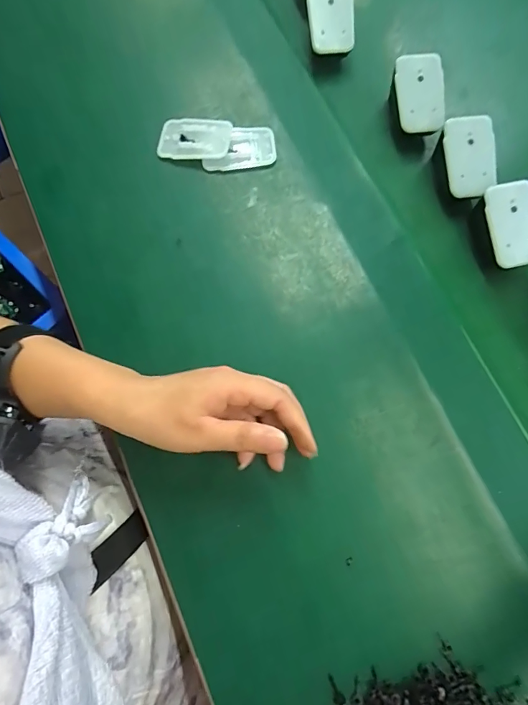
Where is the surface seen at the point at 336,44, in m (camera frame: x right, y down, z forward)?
(0.070, -0.298, 0.389)

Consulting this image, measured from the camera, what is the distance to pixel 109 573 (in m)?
0.300

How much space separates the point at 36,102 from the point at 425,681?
0.936m

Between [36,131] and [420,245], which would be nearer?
[420,245]

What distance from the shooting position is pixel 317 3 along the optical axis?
382 mm

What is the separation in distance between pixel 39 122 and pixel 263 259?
642mm

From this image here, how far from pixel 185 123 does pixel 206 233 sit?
112 millimetres

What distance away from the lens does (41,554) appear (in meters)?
0.218

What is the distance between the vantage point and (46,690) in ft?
0.606

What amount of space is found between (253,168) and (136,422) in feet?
0.858

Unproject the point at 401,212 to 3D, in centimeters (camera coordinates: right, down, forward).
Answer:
(13.0, -13.2, 37.7)

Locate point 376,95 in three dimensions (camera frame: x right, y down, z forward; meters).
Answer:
(0.116, -0.262, 0.409)

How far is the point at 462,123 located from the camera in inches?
13.53

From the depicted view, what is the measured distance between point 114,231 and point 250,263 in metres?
0.124

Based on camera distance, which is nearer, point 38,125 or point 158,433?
point 158,433

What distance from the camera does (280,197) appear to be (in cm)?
36.7

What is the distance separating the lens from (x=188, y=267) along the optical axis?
35.9 centimetres

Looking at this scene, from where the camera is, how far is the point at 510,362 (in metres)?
0.334

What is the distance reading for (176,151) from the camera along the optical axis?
376mm

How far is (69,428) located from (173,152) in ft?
0.940

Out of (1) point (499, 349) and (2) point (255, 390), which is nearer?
(2) point (255, 390)

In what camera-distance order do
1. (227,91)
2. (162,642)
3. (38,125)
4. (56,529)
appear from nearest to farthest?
(56,529), (162,642), (227,91), (38,125)

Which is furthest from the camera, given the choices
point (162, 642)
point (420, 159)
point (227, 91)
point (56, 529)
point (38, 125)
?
point (38, 125)
